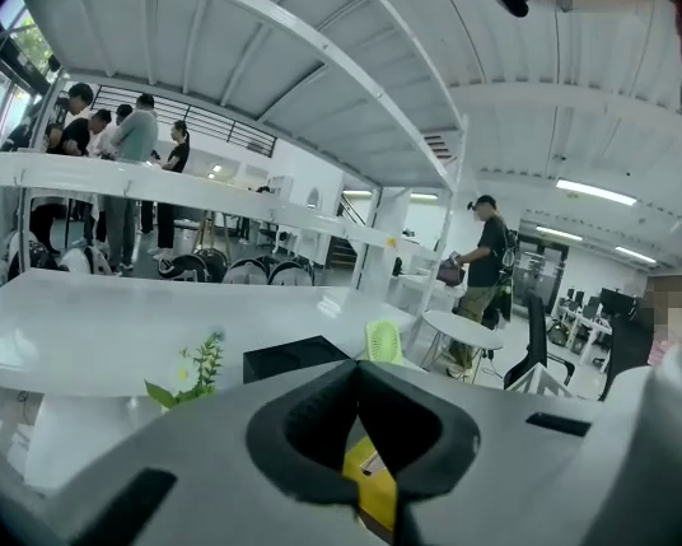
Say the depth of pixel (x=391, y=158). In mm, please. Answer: around 864 millimeters
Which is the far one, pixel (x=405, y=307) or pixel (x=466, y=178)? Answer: pixel (x=466, y=178)
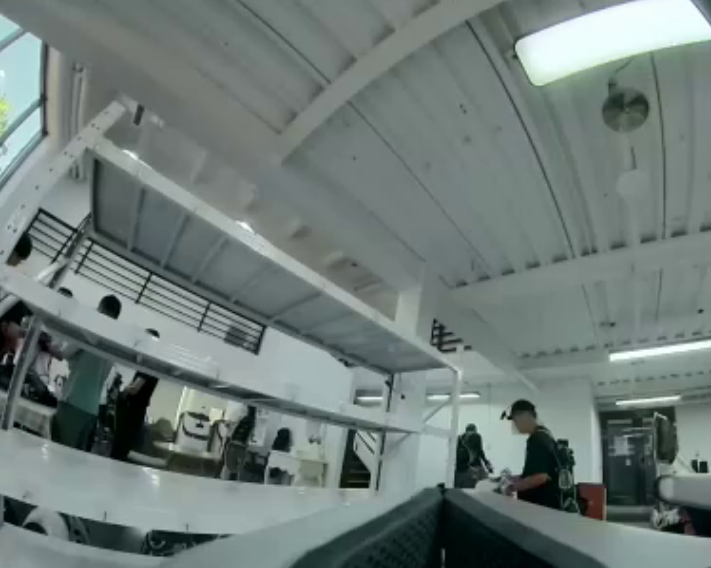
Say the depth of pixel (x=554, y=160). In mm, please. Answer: around 1418 millimeters
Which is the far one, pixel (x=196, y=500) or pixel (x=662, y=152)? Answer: pixel (x=662, y=152)
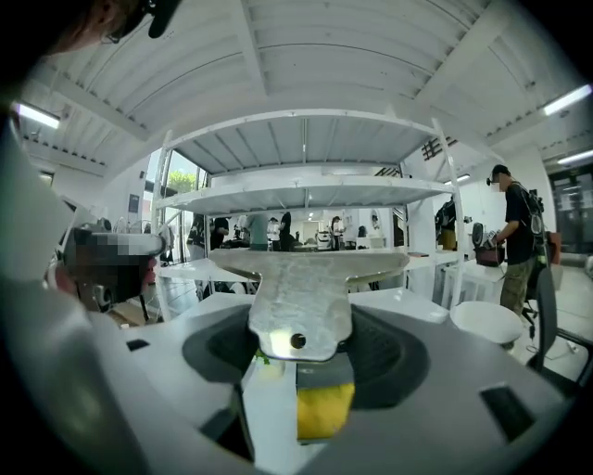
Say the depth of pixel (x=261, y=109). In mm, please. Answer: around 1233 millimeters
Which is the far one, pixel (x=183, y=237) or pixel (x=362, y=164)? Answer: pixel (x=183, y=237)
